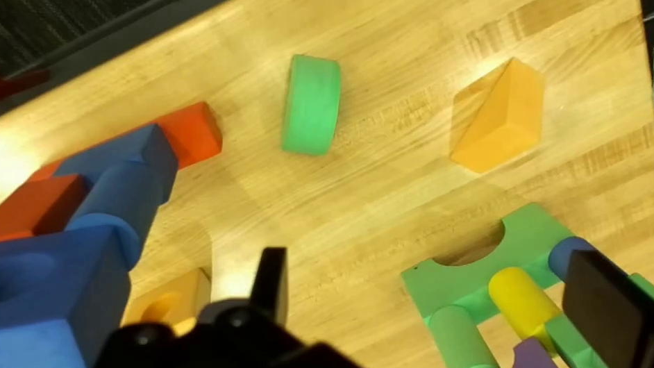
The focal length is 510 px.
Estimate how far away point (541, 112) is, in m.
0.436
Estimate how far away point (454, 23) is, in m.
0.427
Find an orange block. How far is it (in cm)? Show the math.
Pixel: (502, 135)
Edge pixels: (479, 172), (541, 75)
Size in pixels = sqrt((541 - 479)^2 + (172 - 75)^2) = 115 px
Real size: about 10.0 cm
Depth = focal length * real size / size in pixels = 510 * 10.0 / 115 = 44.3 cm
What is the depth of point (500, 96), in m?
0.438
